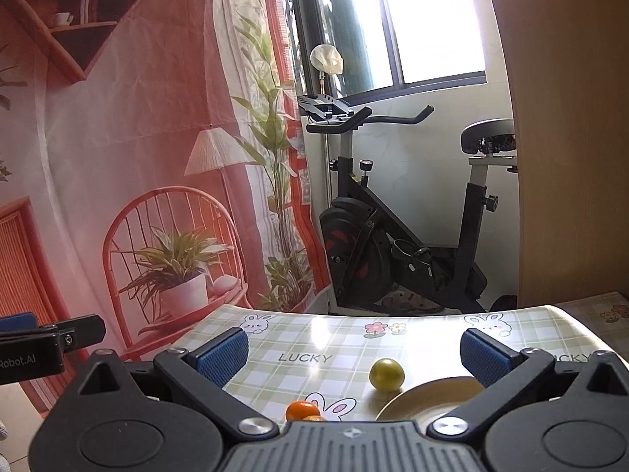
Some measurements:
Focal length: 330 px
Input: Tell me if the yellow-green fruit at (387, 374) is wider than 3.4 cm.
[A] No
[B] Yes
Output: B
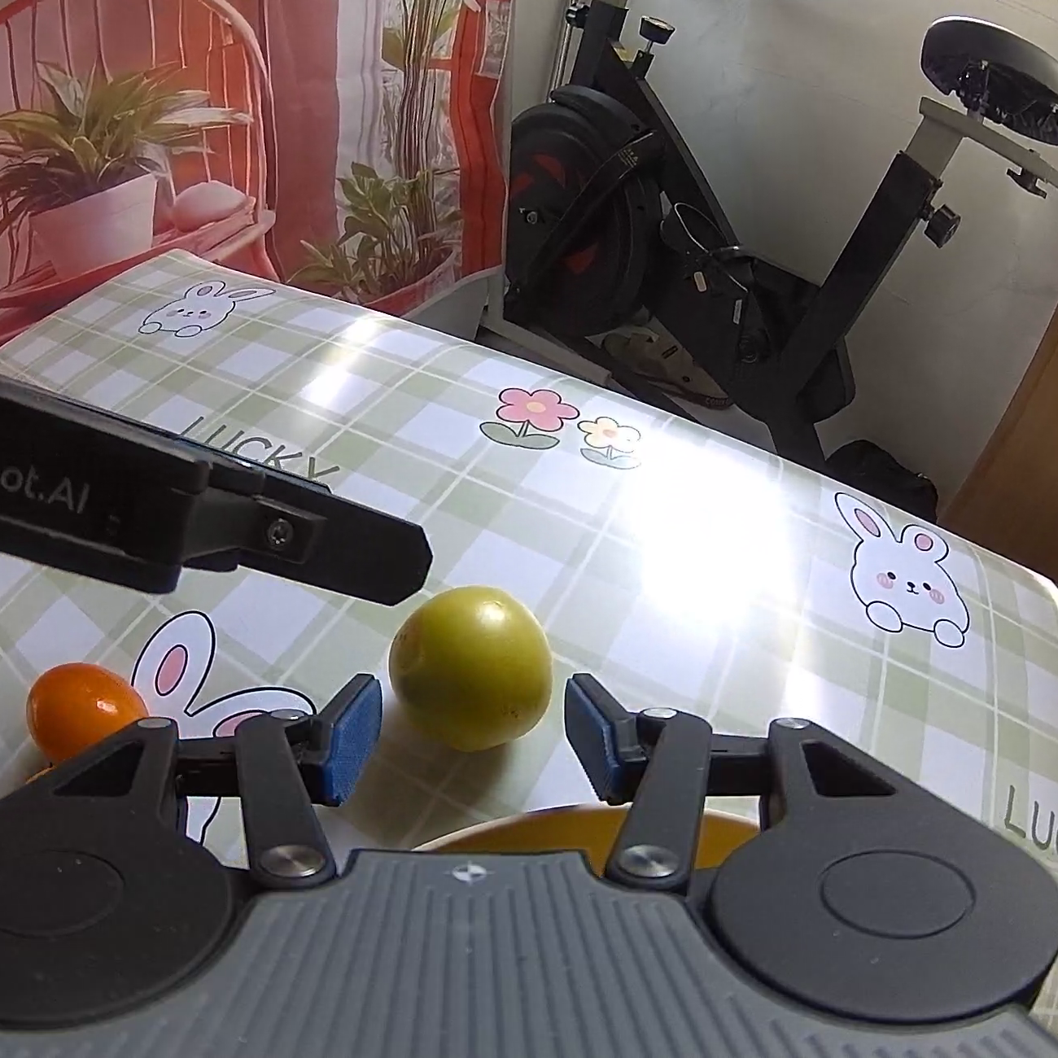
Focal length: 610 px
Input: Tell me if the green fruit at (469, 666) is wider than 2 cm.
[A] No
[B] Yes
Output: B
